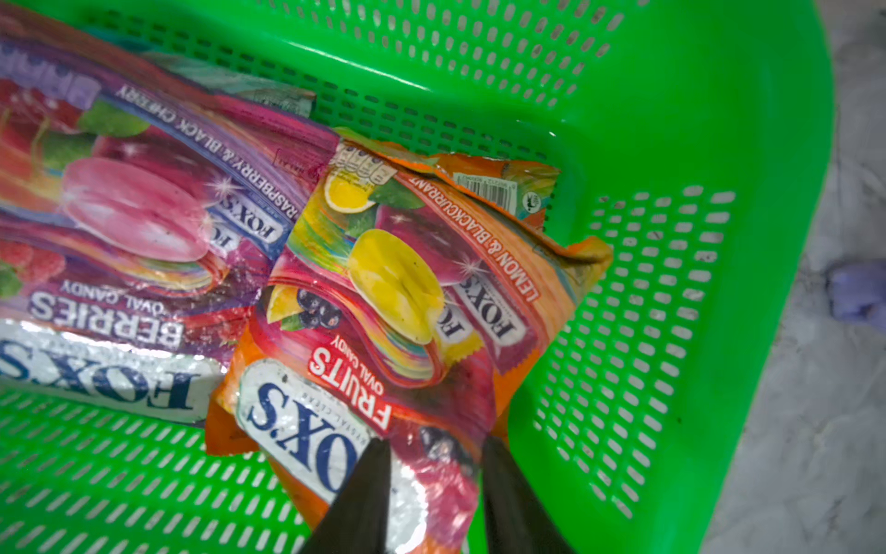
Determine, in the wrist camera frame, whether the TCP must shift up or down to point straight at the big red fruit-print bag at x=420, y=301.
Up.

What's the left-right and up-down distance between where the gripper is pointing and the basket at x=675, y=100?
98mm to the right, 91mm up.

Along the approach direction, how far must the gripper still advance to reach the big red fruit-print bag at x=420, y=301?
37mm.

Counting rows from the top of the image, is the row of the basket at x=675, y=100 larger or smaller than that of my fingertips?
Smaller.

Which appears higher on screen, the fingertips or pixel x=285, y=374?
Pixel x=285, y=374.

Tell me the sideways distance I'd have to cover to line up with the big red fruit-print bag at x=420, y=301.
7mm to the left.

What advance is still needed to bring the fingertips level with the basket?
84mm.

